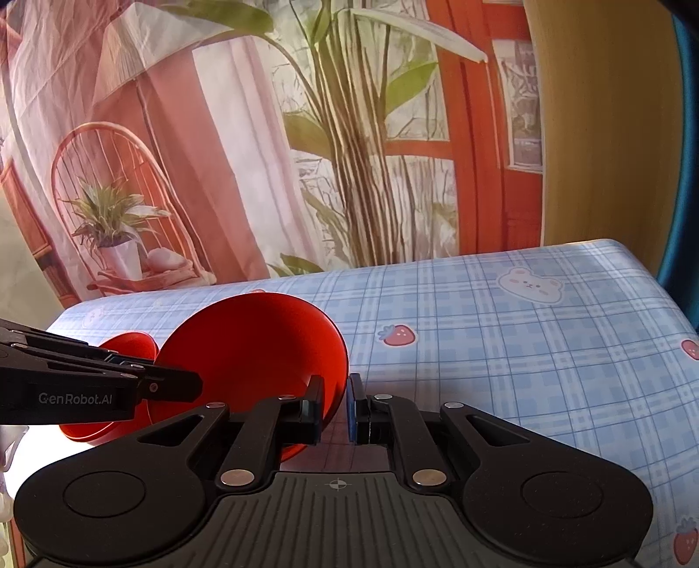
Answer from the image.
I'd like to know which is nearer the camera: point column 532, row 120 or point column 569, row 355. Point column 569, row 355
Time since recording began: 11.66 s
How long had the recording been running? 11.66 s
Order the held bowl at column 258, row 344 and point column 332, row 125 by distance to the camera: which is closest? The held bowl at column 258, row 344
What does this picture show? A black gripper is at a round red container, with another red one behind it, on a patterned surface in front of a backdrop of plants and a chair.
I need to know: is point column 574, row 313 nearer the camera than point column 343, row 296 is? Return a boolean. True
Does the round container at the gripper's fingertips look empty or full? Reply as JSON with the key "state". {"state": "empty"}
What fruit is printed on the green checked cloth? Strawberries, but the cloth is blue.
